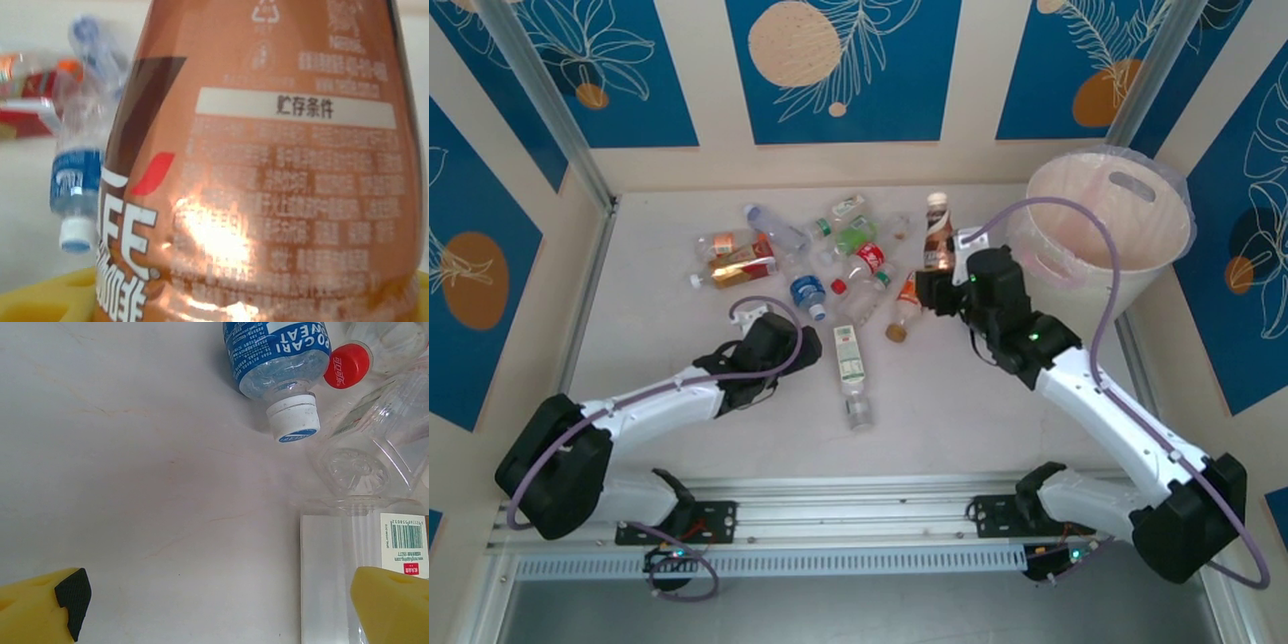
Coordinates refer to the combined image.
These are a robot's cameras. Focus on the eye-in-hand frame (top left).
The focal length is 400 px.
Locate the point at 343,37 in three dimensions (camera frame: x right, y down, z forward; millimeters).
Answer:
(20, -20, 61)

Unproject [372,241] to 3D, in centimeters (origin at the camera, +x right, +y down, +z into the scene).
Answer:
(2.3, 1.1, 5.6)

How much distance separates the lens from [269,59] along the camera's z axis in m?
0.06

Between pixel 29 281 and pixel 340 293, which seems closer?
pixel 340 293

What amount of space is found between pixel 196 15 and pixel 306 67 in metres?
0.02

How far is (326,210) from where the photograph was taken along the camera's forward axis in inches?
2.16

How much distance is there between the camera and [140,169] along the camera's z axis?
0.06 m

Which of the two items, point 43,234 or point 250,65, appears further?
point 43,234

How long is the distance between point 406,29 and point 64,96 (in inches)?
16.47

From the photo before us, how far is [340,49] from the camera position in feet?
0.20

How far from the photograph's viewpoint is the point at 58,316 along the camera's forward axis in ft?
0.24

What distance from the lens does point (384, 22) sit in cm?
6.5

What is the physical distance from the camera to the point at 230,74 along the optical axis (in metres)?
0.06

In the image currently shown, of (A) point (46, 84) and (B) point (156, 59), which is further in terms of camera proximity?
(A) point (46, 84)

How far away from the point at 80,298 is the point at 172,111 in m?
0.04

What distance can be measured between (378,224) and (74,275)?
0.202 feet

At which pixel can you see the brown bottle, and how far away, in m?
(266, 169), 0.056 m

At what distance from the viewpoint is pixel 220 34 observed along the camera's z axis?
6.2cm
